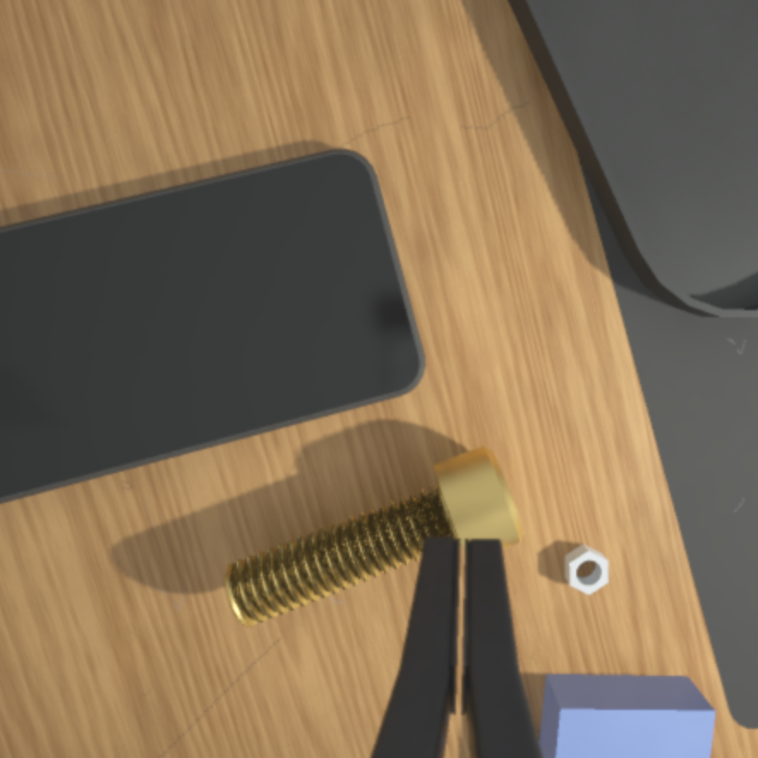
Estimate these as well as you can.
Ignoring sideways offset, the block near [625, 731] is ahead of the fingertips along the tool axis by 26 millimeters.
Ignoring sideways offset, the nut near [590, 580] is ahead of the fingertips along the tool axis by 58 millimeters.
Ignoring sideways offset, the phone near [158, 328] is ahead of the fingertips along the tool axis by 73 millimeters.
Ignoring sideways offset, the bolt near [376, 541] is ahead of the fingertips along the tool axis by 41 millimeters.
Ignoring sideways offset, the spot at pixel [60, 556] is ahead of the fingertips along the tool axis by 48 millimeters.
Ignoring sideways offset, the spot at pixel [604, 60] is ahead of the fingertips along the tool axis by 125 millimeters.
